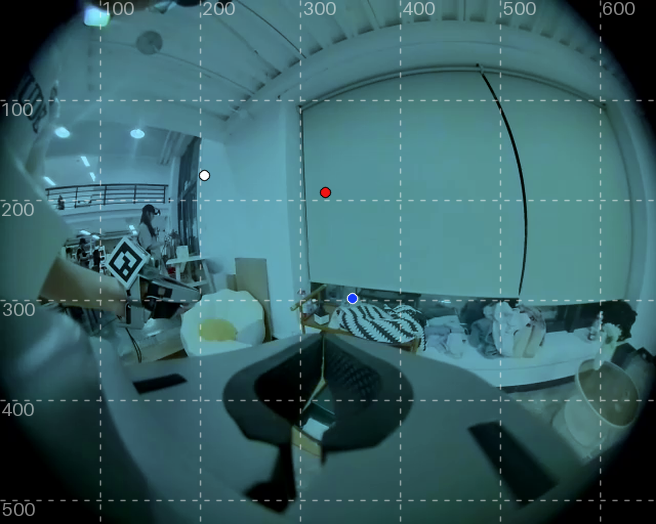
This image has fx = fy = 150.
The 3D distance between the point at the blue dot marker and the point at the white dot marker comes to 3.25 metres.
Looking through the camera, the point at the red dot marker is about 1.29 metres away.
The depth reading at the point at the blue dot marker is 1.94 metres.
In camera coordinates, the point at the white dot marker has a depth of 2.18 metres.
